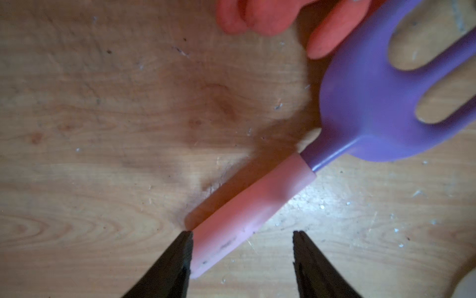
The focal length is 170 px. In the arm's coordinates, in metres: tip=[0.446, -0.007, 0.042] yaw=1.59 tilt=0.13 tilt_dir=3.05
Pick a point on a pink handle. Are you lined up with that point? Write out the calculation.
Pink handle: at (235, 221)
Spot straight below the gripper: (240, 232)
Offset right in the image ≈ -0.003 m
Offset up in the image ≈ 0.007 m
Image right, in the arm's axes = (cos(yaw), sin(yaw)) = (cos(1.59), sin(1.59)) = (-0.019, 1.000)
Image up, in the arm's axes = (-sin(yaw), cos(yaw)) = (-1.000, -0.019)
Move = offset right × image right + offset up × image up = -0.003 × (-0.019, 1.000) + 0.007 × (-1.000, -0.019) = (-0.007, -0.003) m
Target = tip + move = (0.446, -0.007) + (-0.007, -0.003) = (0.439, -0.010) m
Length of the move = √((-0.007)² + (-0.003)²) = 0.008 m
Lined up (within 0.02 m)? 0.008 < 0.02, so yes
